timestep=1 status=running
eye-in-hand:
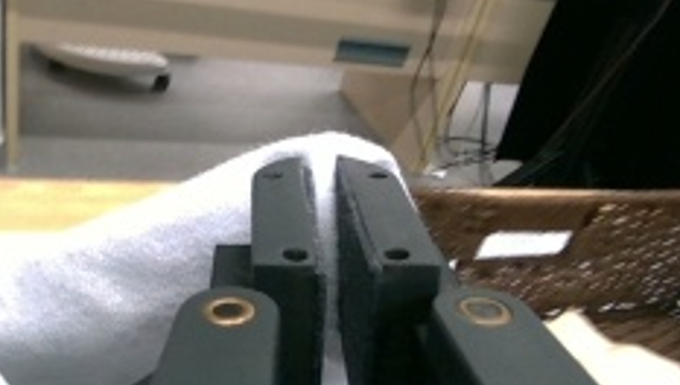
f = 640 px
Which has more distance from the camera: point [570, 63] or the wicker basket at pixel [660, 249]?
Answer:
It's point [570, 63].
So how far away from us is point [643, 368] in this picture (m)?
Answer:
Roughly 0.46 m.
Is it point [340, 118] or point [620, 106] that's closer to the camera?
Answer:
Should be point [620, 106].
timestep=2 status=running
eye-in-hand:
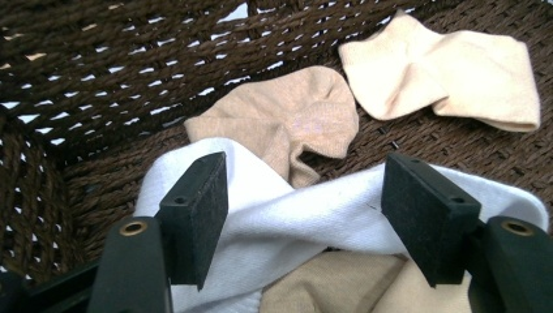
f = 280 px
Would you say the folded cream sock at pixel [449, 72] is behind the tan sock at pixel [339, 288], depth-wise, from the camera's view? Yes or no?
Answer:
yes
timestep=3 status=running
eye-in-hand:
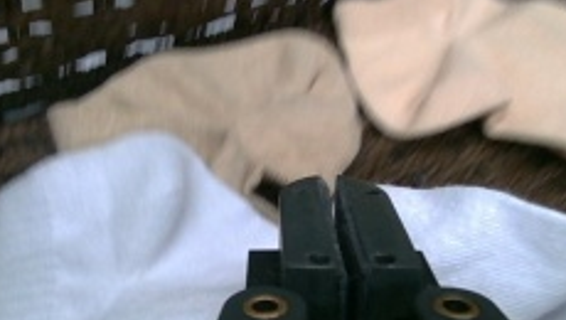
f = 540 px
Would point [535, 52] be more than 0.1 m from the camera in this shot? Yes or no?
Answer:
yes
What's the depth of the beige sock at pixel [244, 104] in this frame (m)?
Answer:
Approximately 0.19 m.
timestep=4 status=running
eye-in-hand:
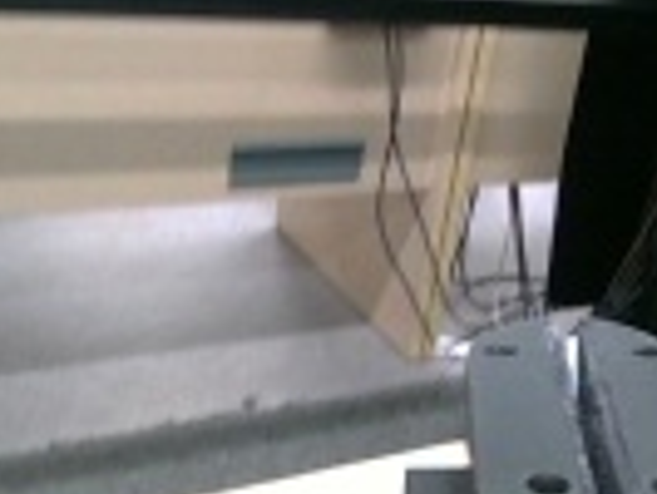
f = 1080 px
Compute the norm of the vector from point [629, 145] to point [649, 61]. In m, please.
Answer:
Best guess: 0.13 m.
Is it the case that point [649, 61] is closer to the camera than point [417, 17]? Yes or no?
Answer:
no
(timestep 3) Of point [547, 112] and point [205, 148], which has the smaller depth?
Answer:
Going with point [205, 148].
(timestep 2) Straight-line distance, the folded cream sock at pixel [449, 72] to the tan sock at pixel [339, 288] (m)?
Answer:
It comes to 0.15 m.
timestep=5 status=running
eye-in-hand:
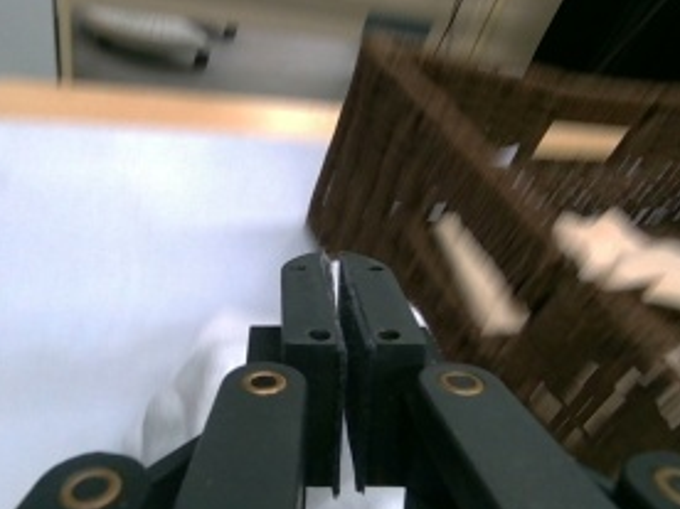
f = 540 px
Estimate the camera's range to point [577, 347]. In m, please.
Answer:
Its depth is about 0.17 m.
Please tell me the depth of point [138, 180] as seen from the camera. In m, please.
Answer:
0.34 m from the camera.
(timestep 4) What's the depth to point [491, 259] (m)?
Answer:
About 1.97 m from the camera.
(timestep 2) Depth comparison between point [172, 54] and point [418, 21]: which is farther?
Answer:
Point [418, 21], by depth.
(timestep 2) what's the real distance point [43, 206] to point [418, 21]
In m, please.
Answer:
Estimated: 0.26 m.
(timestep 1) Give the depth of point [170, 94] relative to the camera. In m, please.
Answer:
Roughly 2.00 m.
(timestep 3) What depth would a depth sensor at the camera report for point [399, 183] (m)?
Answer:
0.19 m, roughly.
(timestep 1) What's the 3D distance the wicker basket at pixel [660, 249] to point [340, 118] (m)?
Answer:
Approximately 1.72 m.
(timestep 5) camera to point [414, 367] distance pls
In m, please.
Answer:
Somewhere near 0.08 m.
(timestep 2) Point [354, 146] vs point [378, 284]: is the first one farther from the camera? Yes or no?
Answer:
yes
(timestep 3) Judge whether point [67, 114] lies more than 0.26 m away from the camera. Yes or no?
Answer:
no
